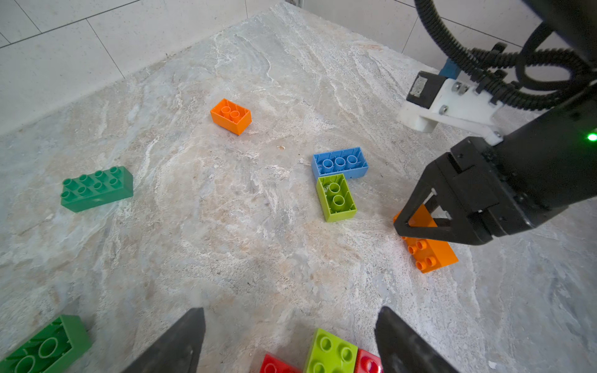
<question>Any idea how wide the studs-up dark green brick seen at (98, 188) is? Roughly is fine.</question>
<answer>4 centimeters</answer>
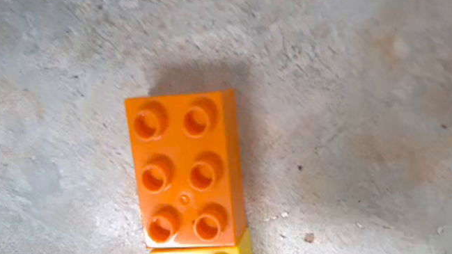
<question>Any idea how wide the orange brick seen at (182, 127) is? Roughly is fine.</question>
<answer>3 centimeters</answer>
